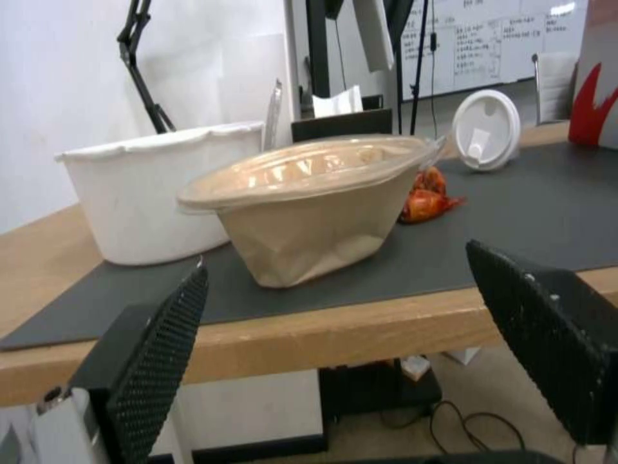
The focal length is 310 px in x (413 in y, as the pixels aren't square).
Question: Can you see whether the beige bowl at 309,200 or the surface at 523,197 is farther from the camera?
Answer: The surface at 523,197.

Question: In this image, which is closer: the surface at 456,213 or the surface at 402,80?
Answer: The surface at 456,213.

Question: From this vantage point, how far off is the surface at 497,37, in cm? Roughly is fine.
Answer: 233 centimetres.

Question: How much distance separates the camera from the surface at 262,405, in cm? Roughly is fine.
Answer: 104 centimetres.

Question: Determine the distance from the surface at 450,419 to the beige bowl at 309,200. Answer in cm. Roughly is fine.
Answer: 116 centimetres.

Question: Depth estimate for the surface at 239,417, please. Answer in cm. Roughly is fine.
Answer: 105 centimetres.

